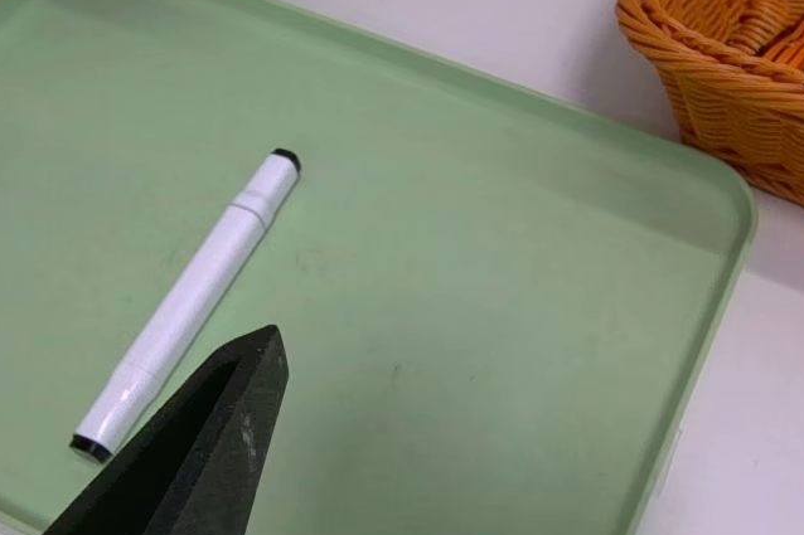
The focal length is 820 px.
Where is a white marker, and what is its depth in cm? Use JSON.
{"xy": [145, 366], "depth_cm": 30.4}
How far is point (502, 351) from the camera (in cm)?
32.9
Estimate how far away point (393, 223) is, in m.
0.356
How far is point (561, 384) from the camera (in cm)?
32.3
